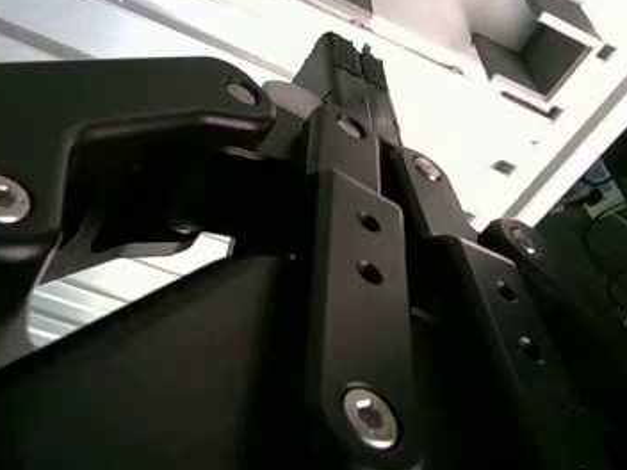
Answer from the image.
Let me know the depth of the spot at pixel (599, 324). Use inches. 5 in.
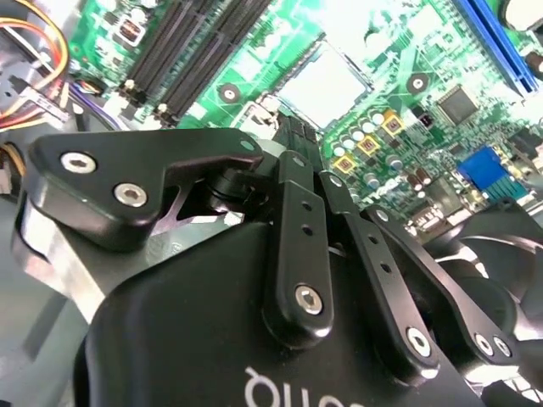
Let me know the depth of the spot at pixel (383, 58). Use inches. 7 in.
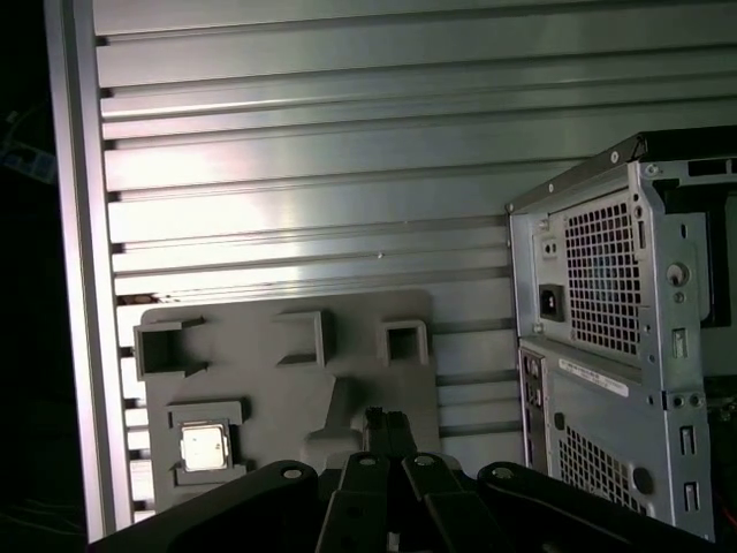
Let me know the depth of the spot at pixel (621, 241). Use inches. 9 in.
